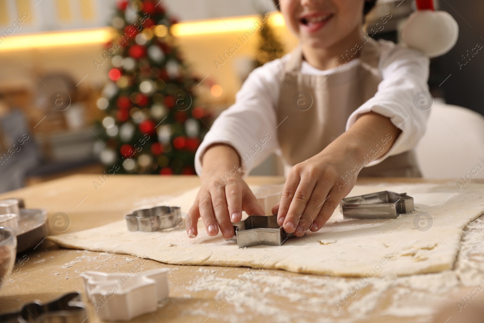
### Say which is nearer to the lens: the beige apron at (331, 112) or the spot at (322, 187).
the spot at (322, 187)

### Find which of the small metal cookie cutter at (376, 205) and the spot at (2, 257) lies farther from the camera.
the small metal cookie cutter at (376, 205)

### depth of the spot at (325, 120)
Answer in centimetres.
approximately 101.4 centimetres

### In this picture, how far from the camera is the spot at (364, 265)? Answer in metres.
approximately 0.613 metres

